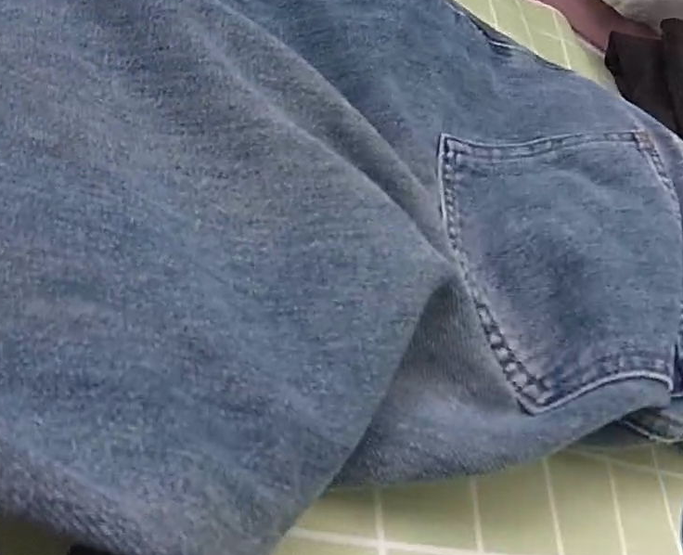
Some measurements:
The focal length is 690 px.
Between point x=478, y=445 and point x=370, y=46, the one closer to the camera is point x=478, y=445.
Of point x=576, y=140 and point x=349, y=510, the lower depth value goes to point x=349, y=510.
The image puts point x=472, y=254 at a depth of 10 in.
